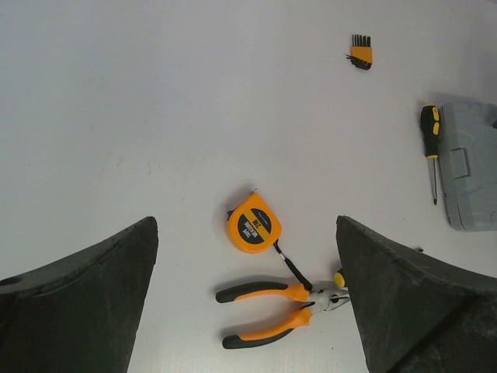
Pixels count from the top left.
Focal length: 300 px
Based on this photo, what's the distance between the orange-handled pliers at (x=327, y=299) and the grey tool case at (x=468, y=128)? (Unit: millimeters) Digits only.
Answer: 332
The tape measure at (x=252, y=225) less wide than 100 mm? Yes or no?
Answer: Yes.
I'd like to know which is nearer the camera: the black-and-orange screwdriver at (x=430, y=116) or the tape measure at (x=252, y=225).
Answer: tape measure
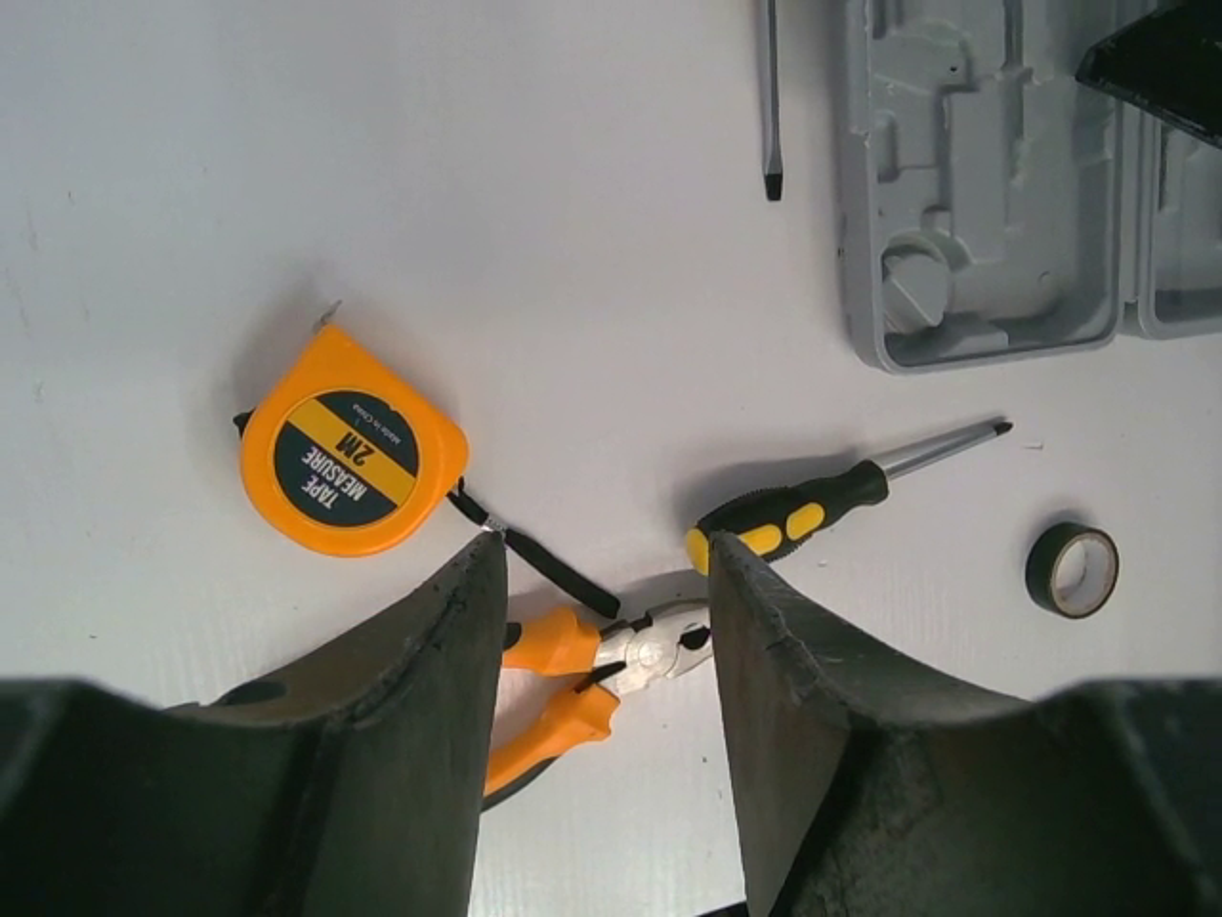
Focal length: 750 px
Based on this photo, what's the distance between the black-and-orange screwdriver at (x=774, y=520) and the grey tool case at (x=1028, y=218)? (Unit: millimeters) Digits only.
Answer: 161
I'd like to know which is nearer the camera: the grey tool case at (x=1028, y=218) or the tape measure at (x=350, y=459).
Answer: tape measure
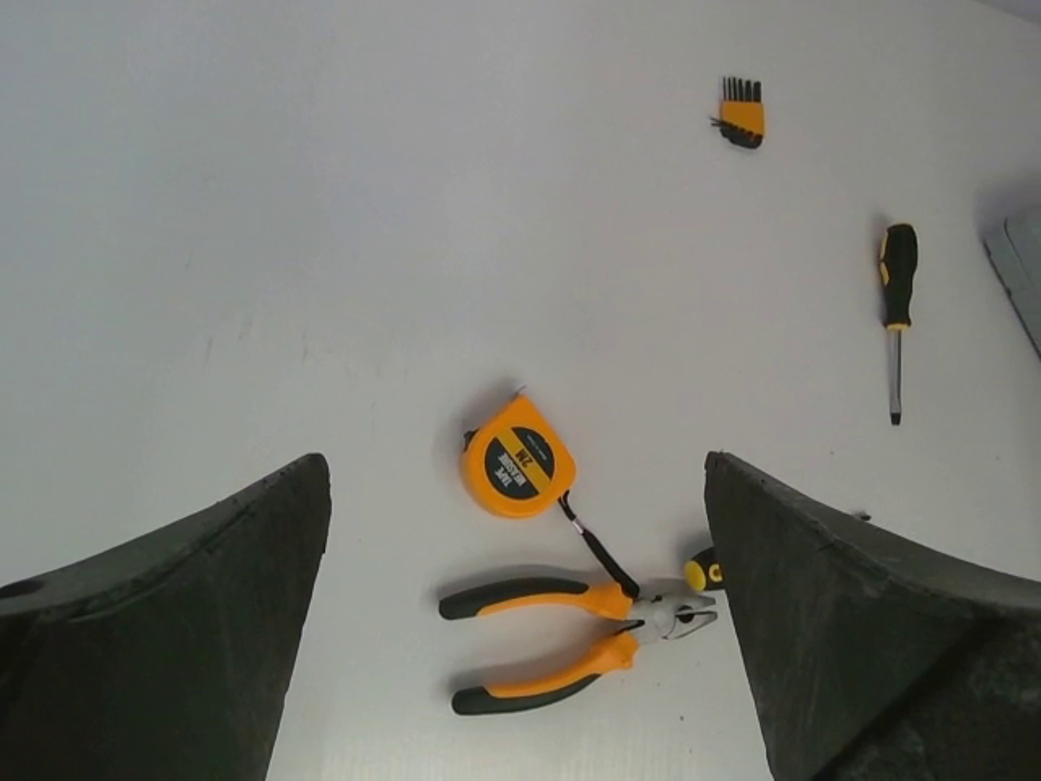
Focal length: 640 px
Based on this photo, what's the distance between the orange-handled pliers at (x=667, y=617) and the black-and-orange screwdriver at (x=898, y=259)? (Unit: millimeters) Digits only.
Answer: 327
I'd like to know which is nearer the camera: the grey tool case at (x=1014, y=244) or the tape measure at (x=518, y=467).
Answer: tape measure
